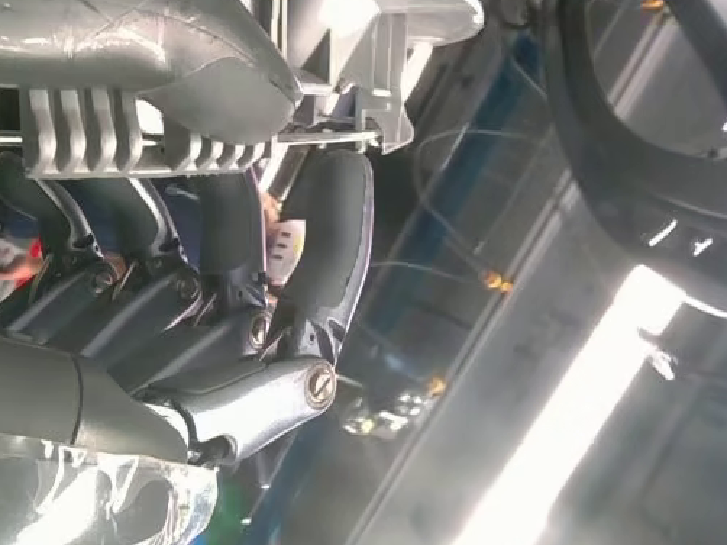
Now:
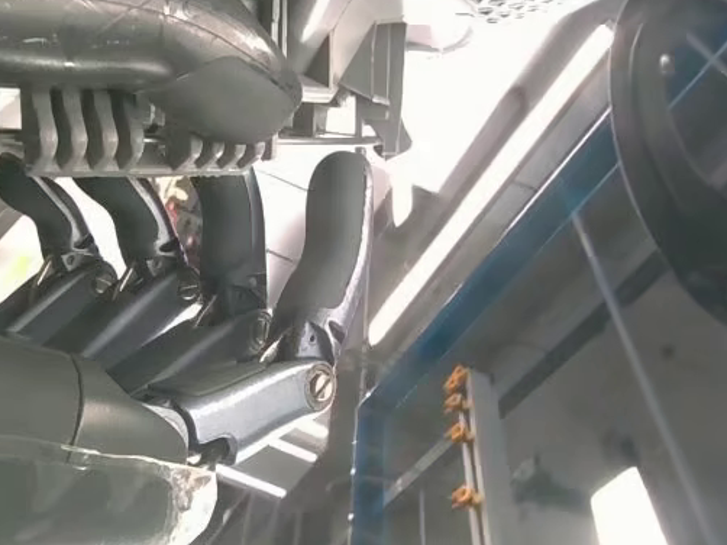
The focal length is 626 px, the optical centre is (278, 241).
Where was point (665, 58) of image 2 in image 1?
[588, 8]
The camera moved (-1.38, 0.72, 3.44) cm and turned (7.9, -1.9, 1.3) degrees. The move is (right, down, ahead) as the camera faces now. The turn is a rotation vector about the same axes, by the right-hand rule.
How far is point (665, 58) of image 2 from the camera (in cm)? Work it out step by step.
Match in image 1: (588, 8)
Lens distortion: small
Corrected for the turn = (588, 8) rotated by (-7.9, 1.9, -1.3) degrees = (597, 92)
Disparity in x = 597 - 665 = -68 px
Pixels from centre = 597 - 278 = 319 px
Depth = (focal length * move right - pixels from centre * move ahead) / disparity = (626 * (-1.38) - 319 * 3.44) / (-68) = (-863.88 - 1097.36) / (-68) = -1961.24 / (-68) = 28.8 cm
